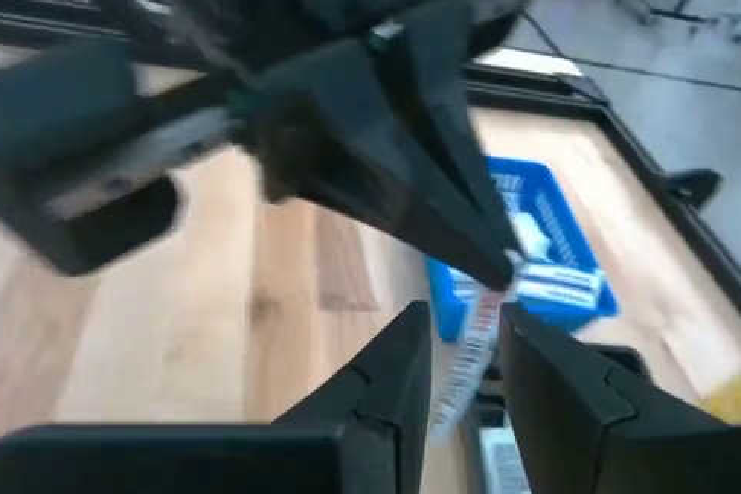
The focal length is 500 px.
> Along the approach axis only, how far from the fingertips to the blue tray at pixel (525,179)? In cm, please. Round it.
30 centimeters
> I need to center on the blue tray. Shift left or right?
right
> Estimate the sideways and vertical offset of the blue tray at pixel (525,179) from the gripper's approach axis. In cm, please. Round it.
8 centimeters to the right, 4 centimeters down
